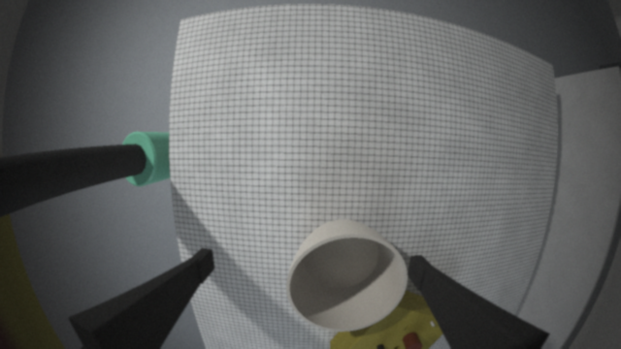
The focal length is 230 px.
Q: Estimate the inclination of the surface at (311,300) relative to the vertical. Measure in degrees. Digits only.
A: 8
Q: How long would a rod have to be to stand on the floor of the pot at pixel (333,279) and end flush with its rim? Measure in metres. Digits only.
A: 0.08
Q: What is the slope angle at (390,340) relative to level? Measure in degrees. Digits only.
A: 1
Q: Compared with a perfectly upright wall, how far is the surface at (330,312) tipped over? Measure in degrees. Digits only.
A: 7
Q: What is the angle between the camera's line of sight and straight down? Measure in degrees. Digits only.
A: 8
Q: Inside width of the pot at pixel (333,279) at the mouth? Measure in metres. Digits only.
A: 0.14
